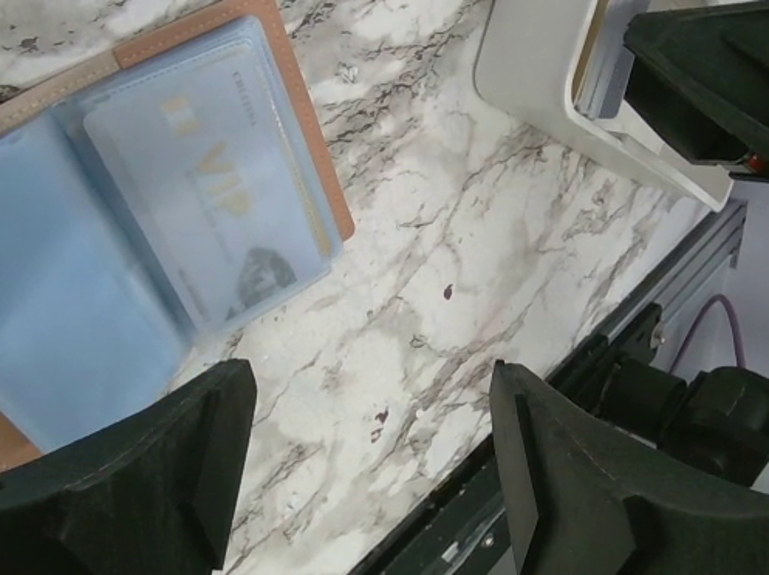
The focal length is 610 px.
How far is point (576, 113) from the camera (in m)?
0.265
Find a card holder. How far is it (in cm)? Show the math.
Position in the image: (109, 221)
Edge pixels: (35, 87), (172, 377)
Size in the image = sqrt((172 - 35)**2 + (377 - 87)**2) = 321 px
Real size ~ 10.4 cm
Distance from the camera = focal length * real size / size in the image = 610 * 10.4 / 321 = 19.8 cm
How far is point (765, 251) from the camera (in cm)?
69.3
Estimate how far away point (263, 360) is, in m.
0.265
